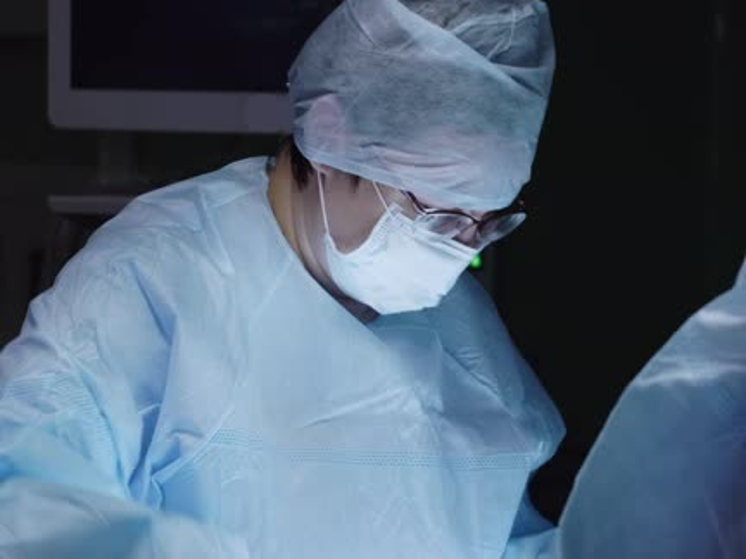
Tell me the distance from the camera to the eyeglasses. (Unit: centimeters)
About 145 centimetres.
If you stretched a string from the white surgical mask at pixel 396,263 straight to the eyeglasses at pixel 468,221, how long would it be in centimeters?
About 7 centimetres.
